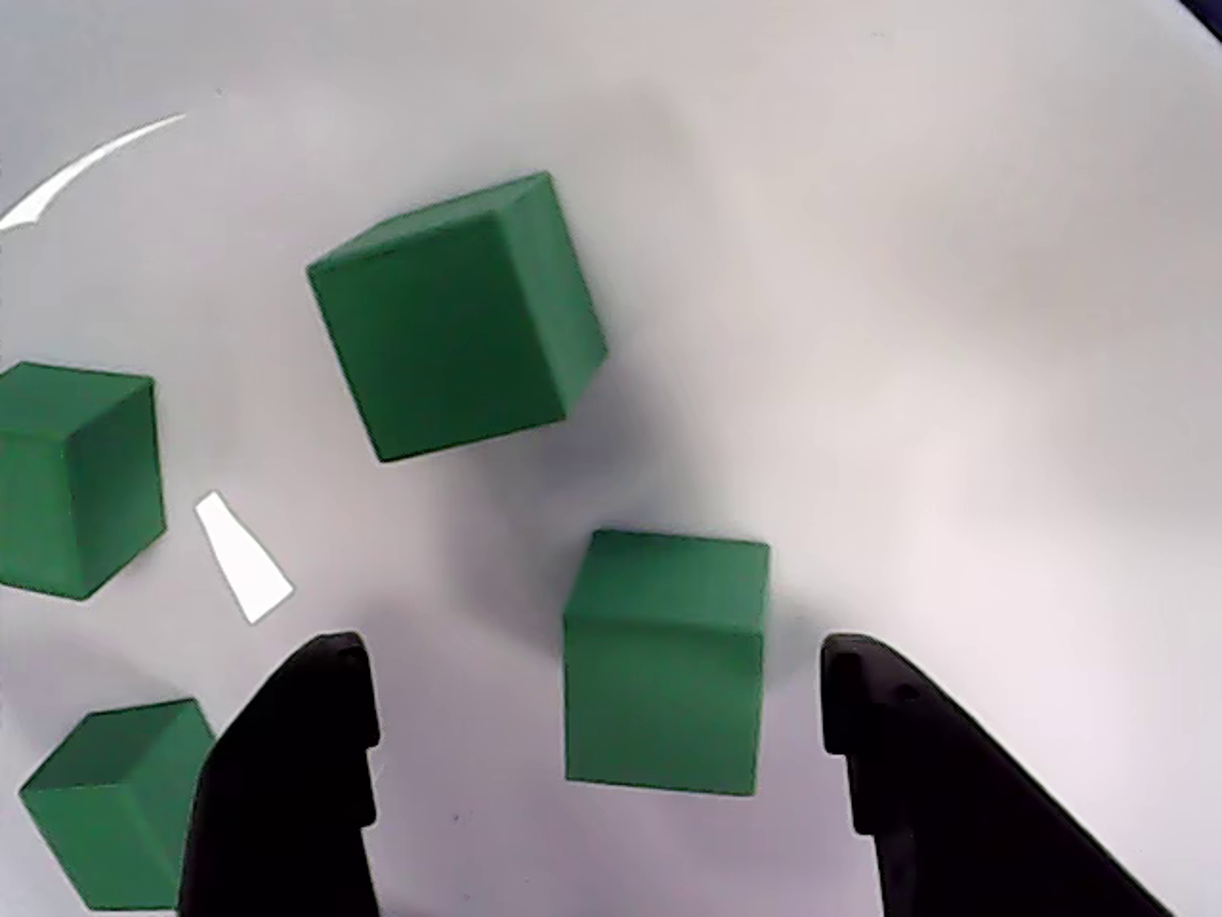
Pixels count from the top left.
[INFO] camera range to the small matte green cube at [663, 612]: 10.5 cm.
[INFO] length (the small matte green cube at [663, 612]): 2.8 cm.
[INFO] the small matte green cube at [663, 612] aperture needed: 2.0 cm.
